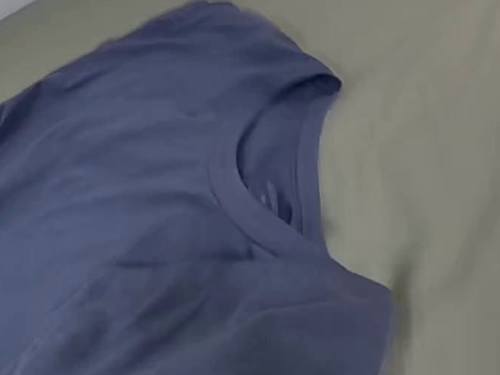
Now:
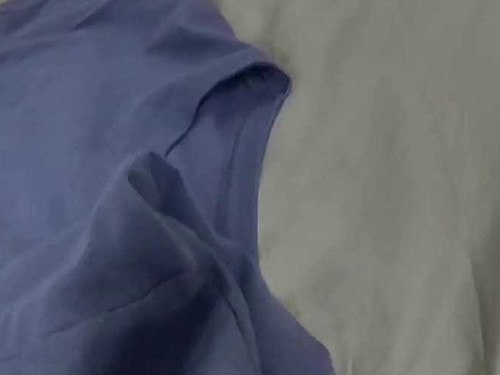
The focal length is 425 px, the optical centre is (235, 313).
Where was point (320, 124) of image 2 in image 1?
out of view
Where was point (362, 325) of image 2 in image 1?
out of view
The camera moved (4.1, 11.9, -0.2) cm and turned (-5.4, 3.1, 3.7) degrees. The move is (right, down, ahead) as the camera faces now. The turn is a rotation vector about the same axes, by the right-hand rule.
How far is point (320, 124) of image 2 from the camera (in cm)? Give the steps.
Same point in image 1: out of view, so can't triangulate
Estimated depth ≈ 18.0 cm
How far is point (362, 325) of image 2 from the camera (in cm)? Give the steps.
Same point in image 1: out of view, so can't triangulate
Estimated depth ≈ 14.7 cm
